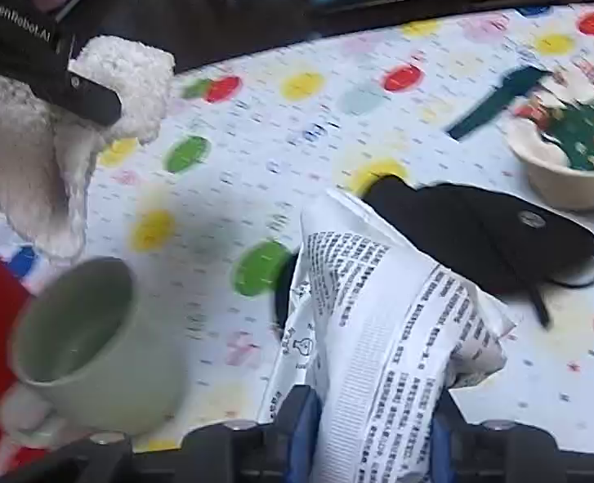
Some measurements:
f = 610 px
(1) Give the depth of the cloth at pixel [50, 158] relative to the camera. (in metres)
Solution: That's 0.271 m.
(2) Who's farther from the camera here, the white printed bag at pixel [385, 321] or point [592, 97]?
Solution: Looks like point [592, 97].
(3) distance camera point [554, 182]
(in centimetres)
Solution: 33.4 cm or so.
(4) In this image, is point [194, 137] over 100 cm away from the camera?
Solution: nope
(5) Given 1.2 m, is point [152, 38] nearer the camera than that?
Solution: nope
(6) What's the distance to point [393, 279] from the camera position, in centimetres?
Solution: Point [393, 279] sits about 13.2 cm away.
